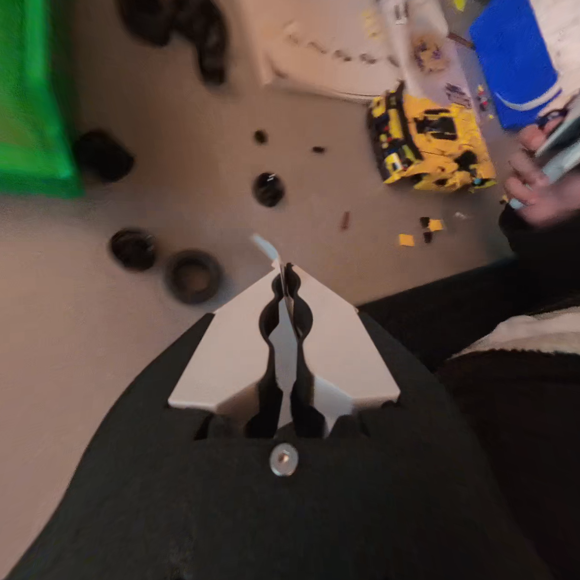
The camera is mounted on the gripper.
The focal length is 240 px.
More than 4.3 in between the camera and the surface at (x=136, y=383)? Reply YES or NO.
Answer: NO.
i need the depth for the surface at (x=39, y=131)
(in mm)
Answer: ~172 mm.
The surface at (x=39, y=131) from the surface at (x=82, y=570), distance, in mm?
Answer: ~253 mm.
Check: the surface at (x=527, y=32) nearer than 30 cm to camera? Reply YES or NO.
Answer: NO.
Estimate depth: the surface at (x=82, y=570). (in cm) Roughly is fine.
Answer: ~4 cm.
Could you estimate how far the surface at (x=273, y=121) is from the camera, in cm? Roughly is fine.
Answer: ~28 cm.
